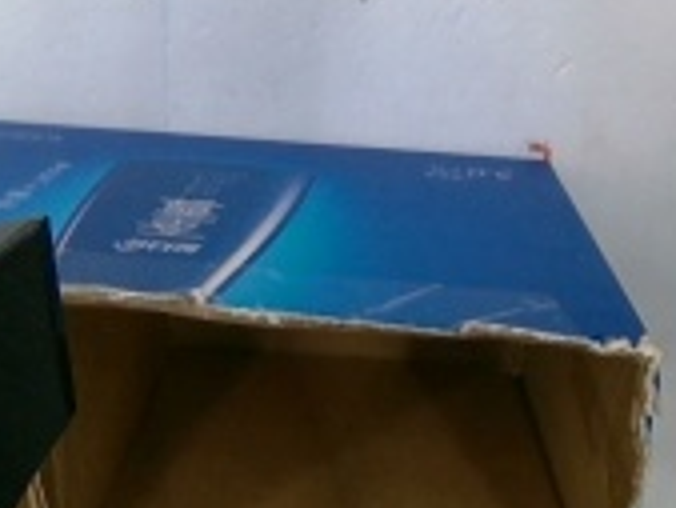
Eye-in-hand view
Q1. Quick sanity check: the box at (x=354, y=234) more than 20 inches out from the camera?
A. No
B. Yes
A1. A.

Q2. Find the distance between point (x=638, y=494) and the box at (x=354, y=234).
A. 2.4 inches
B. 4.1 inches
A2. B.

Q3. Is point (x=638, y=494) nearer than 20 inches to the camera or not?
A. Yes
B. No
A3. A.

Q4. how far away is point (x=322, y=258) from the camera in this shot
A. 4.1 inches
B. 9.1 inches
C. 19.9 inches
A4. B.

